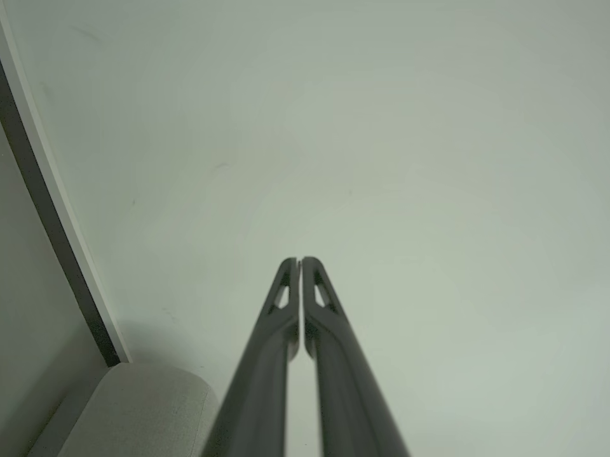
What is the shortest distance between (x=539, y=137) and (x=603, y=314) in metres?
0.53

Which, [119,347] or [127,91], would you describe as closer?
[127,91]

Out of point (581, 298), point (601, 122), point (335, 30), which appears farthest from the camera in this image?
point (581, 298)

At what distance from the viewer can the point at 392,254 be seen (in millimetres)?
661

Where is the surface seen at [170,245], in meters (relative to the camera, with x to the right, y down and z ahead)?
(-0.282, 0.036, 0.634)

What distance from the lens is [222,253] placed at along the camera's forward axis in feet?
2.12

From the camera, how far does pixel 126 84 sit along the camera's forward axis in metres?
0.49

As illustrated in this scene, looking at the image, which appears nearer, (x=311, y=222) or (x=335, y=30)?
(x=335, y=30)

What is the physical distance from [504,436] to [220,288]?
107.3cm

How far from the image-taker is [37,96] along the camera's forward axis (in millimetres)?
488

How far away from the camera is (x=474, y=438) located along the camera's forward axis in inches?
39.53

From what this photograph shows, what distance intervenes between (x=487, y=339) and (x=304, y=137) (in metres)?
0.68

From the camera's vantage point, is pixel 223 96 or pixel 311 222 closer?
pixel 223 96

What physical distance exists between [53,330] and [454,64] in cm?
91.7

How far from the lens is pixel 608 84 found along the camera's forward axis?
20.39 inches

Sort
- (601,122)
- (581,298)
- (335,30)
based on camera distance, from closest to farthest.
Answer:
(335,30), (601,122), (581,298)

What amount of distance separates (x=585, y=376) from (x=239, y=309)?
985 millimetres

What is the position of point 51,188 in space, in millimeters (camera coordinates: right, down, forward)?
(-479, -77, 554)

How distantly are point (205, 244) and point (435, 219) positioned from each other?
0.47 m

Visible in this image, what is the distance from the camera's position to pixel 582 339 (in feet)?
2.57

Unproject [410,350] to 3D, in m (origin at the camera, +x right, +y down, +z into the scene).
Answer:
(0.272, 0.315, 0.794)

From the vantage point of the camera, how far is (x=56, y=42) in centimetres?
45.4

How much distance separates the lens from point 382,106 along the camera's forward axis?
524mm
